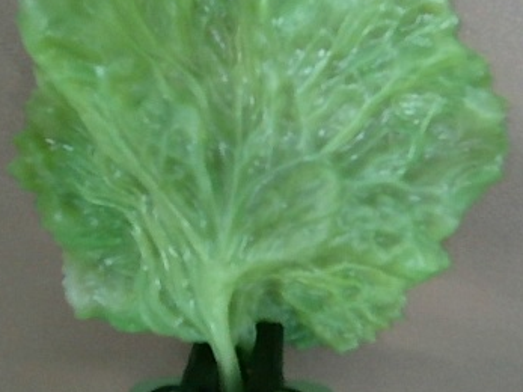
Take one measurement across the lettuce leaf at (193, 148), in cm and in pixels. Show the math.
Real span ≈ 11.1 cm
Opposite edges: (17, 145), (505, 155)
Span in the image = √((505 - 17)² + (155 - 145)²) = 488 px
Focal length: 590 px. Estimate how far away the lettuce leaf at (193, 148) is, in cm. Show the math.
Distance from the camera = focal length × real span / span in the image = 590 × 11.1 / 488 = 13.4 cm
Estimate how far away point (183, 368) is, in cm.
16.7
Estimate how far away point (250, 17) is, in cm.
12.3
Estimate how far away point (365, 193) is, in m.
0.131
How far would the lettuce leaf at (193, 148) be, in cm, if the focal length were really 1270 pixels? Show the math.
Distance from the camera = focal length × real span / span in the image = 1270 × 11.1 / 488 = 28.9 cm
